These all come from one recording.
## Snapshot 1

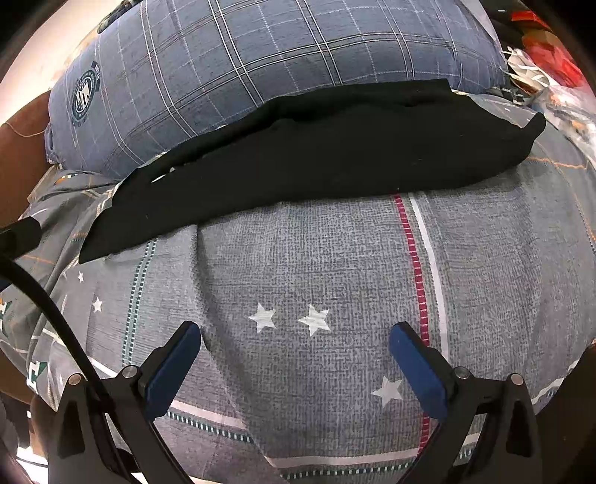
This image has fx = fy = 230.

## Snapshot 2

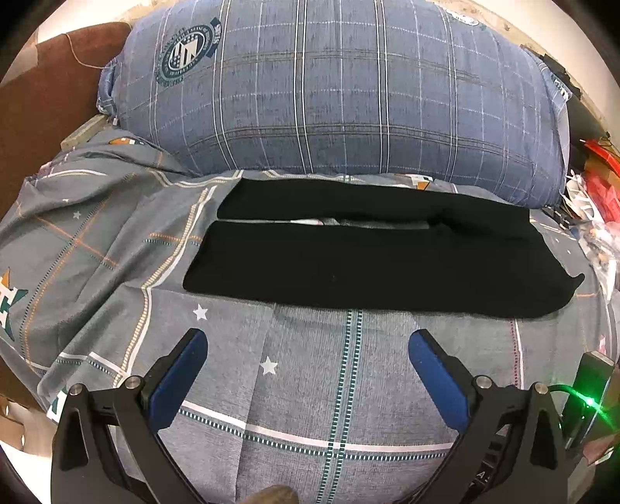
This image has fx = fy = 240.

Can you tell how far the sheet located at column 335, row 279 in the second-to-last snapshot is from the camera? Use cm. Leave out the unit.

13

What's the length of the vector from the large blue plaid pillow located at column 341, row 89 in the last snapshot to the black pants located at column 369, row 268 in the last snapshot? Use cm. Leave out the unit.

34

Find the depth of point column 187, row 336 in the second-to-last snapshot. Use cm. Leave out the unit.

10

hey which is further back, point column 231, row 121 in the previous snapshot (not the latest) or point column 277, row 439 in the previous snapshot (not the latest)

point column 231, row 121 in the previous snapshot (not the latest)

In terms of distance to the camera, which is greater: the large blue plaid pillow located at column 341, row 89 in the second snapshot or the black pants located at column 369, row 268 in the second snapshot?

large blue plaid pillow

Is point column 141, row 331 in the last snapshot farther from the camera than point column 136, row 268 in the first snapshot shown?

Yes.

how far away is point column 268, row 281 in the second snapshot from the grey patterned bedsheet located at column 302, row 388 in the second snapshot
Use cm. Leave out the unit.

12

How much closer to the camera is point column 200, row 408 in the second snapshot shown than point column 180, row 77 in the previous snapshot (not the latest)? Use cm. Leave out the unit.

14

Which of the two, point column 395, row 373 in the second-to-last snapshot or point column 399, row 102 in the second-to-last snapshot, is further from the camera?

point column 399, row 102 in the second-to-last snapshot

